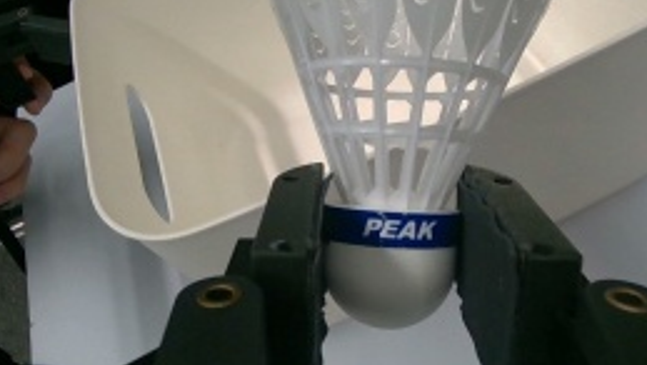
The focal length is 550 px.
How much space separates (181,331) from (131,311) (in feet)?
0.98

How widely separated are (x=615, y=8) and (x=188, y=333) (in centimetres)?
29.8

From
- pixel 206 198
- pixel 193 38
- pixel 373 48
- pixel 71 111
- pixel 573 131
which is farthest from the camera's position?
pixel 71 111

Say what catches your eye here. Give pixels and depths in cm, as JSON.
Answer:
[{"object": "white plastic shuttlecock", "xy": [408, 43], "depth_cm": 6.9}]

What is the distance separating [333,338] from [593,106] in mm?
176

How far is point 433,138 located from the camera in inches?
2.93

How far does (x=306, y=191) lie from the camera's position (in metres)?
0.09

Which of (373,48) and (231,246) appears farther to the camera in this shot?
(231,246)

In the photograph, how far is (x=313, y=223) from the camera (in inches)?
3.16

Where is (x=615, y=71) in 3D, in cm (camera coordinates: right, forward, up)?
(9.8, 17.8, 3.7)

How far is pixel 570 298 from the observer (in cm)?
7.0

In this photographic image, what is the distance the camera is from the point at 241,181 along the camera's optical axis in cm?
35.2

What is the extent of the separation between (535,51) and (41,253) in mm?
358

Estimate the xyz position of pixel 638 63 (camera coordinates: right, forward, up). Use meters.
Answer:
(0.107, 0.180, 0.040)

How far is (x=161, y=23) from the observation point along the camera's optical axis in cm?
30.0

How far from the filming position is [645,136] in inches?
9.19

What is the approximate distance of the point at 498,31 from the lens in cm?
6.9

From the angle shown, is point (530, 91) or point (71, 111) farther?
point (71, 111)
